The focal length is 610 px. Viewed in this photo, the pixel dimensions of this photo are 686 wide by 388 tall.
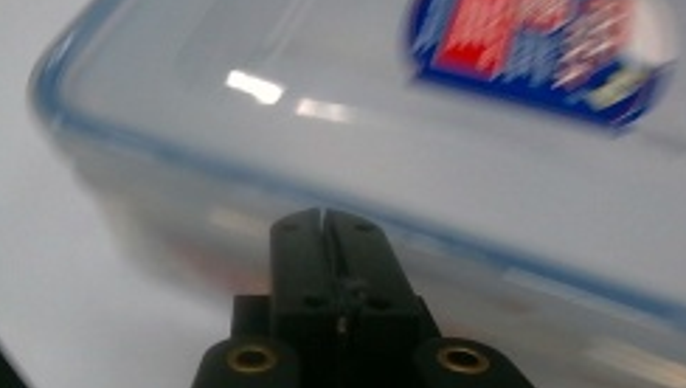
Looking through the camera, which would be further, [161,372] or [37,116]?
[37,116]

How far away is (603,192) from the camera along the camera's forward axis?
208 millimetres

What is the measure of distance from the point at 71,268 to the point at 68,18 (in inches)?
4.78

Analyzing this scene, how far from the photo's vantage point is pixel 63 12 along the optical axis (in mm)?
244

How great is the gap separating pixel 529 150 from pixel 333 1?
0.337 ft

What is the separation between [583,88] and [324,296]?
7.9cm

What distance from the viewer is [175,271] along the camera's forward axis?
0.175m

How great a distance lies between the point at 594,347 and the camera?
17.5 centimetres

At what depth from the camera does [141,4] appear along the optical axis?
250 millimetres

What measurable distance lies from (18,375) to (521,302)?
141 millimetres

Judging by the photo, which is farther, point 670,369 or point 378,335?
point 670,369

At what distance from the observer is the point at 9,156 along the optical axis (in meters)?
0.196

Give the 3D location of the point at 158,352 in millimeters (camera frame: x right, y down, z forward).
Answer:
(-50, 43, 159)

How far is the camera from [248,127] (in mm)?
213

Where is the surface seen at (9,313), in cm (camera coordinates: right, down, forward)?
(-9.5, 3.4, 16.1)

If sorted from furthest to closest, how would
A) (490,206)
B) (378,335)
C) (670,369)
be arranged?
1. (490,206)
2. (670,369)
3. (378,335)

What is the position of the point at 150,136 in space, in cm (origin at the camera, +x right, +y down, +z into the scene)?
(-6.7, -2.0, 20.6)

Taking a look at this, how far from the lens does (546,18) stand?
5.61 inches

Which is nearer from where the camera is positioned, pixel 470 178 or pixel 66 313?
pixel 66 313

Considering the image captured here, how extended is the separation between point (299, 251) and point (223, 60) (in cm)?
15.7

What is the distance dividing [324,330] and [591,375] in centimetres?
12.1

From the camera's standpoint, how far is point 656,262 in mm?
193

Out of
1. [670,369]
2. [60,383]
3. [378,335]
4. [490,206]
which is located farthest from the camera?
[490,206]
